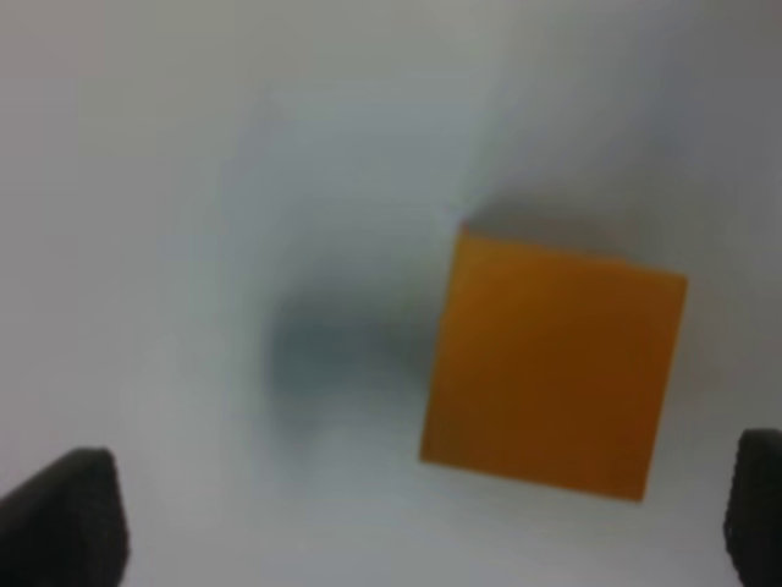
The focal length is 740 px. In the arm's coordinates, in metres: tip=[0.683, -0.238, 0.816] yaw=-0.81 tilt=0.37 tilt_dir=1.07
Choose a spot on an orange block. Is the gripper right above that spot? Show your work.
Orange block: at (555, 347)
Where the gripper would land: (414, 453)
Offset right in the image ~ 0.025 m
Offset up in the image ~ 0.019 m
Image right, in the arm's axes = (cos(yaw), sin(yaw)) = (cos(-0.81), sin(-0.81)) = (0.689, -0.724)
Image up, in the arm's axes = (-sin(yaw), cos(yaw)) = (0.724, 0.689)
Move = offset right * image right + offset up * image up = 0.025 * (0.689, -0.724) + 0.019 * (0.724, 0.689) = (0.031, -0.005) m
Goal = tip + move = (0.683, -0.238) + (0.031, -0.005) = (0.714, -0.243) m
Distance to move = sqrt(0.031**2 + (-0.005)**2) = 0.031 m
Lined up (within 0.02 m)? 0.031 >= 0.02, so no
